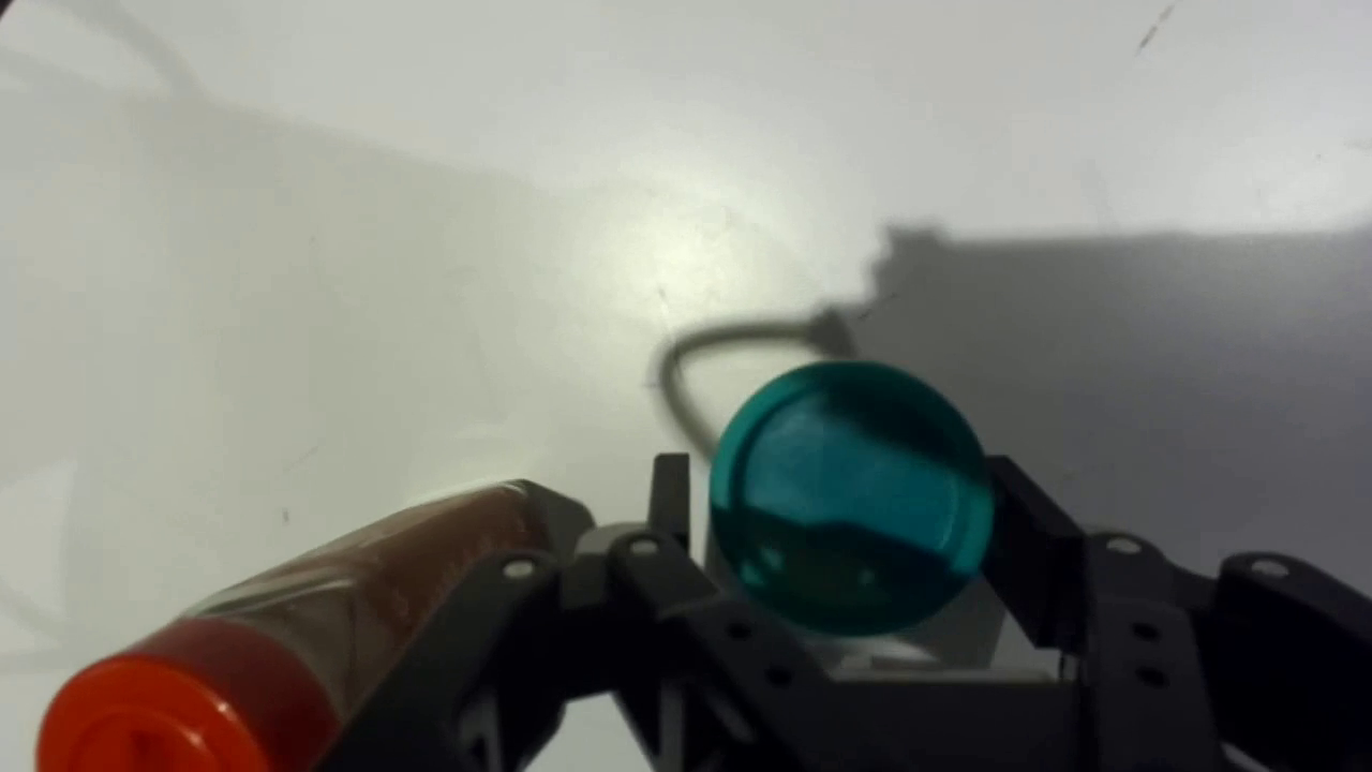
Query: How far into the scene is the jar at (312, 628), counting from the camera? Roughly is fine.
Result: Roughly 13 cm from the viewpoint.
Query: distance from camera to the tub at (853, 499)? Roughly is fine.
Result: Approximately 14 cm.
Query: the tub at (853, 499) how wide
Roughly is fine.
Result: Somewhere near 5 cm.
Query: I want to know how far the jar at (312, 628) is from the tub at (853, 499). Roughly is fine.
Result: 10 cm
